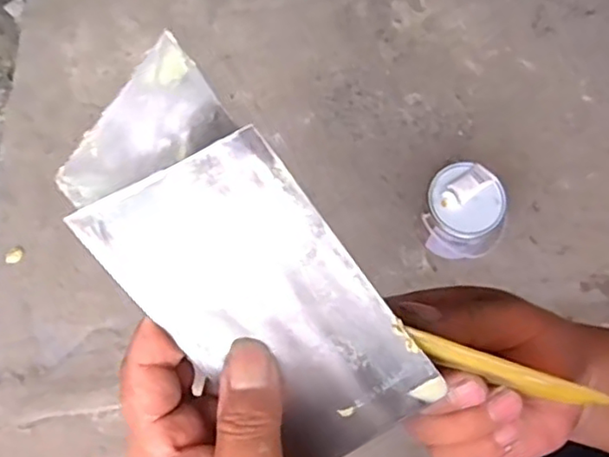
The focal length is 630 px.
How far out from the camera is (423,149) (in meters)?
1.45

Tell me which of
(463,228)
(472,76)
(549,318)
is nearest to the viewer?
(549,318)

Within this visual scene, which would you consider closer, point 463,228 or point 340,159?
point 463,228

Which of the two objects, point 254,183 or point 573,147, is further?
point 573,147

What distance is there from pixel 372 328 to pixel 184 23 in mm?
1576

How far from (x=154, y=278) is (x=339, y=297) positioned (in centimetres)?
6.8

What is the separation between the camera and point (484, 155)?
1.47 metres

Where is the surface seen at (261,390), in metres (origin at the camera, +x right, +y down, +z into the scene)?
(-0.016, 0.060, 0.231)

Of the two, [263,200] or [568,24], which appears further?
[568,24]

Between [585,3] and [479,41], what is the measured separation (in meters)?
0.33

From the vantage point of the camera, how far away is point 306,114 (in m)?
1.52

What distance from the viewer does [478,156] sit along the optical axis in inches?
57.73

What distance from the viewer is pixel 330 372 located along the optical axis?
24.2 centimetres

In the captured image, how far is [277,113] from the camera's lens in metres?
1.56

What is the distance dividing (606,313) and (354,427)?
1.25 m

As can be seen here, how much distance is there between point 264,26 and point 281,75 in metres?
0.15

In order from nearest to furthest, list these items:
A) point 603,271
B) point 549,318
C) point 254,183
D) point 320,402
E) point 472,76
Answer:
point 254,183 → point 320,402 → point 549,318 → point 603,271 → point 472,76

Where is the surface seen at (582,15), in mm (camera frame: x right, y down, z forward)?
(715, -546, 1605)

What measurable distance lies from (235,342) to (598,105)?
1.47 meters

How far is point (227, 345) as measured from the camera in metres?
0.24

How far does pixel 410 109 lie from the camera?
1496 millimetres

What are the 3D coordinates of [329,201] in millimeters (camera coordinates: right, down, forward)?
(61, -61, 1483)

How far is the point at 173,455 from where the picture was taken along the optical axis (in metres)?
0.22
